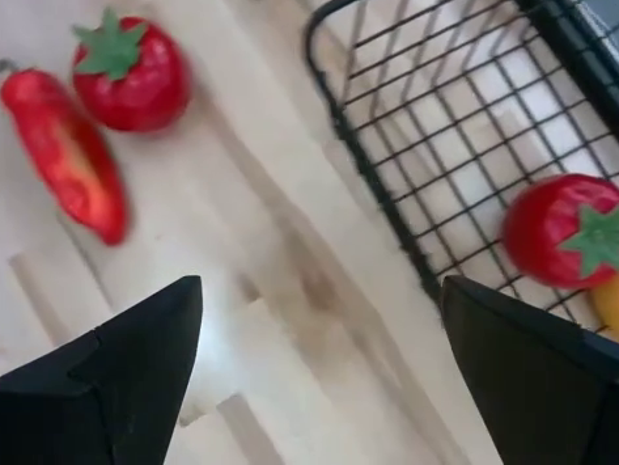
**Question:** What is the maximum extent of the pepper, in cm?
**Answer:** 12.3 centimeters.

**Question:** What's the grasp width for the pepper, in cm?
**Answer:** 4.5 centimeters.

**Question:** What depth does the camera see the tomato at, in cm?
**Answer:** 23.2 centimeters.

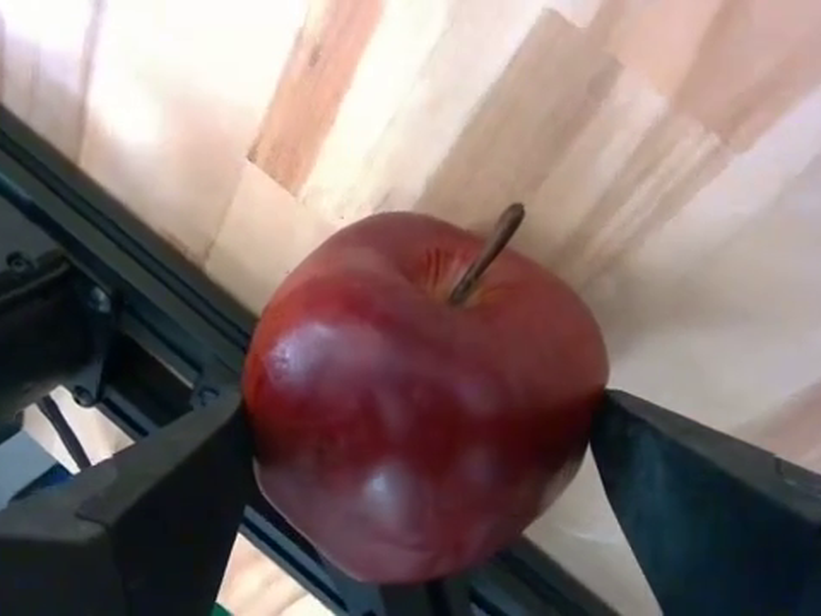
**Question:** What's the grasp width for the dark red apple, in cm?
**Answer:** 6.0 centimeters.

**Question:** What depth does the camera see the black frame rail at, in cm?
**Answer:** 17.4 centimeters.

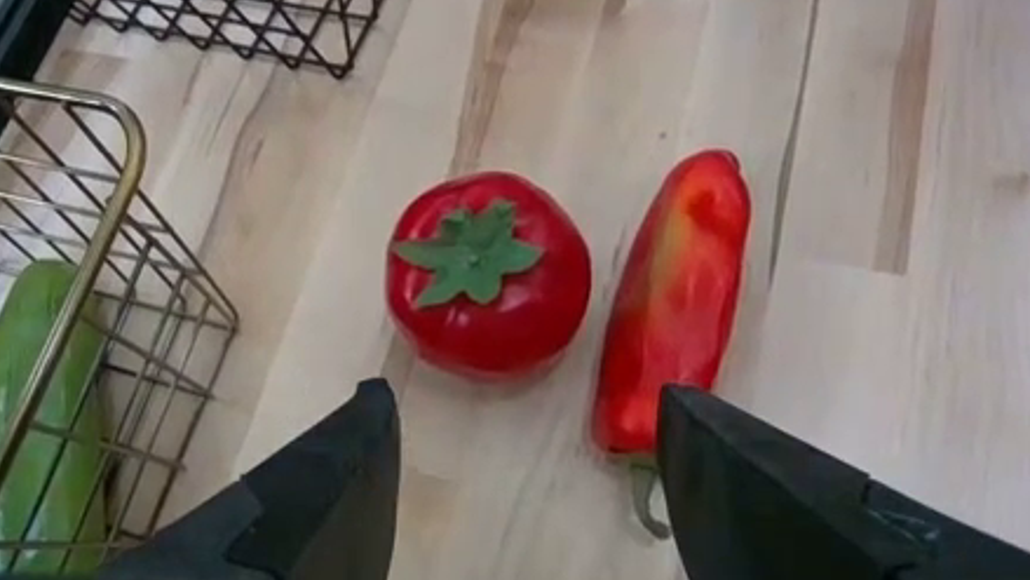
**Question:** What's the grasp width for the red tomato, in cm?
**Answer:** 6.4 centimeters.

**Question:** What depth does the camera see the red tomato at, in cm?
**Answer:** 22.6 centimeters.

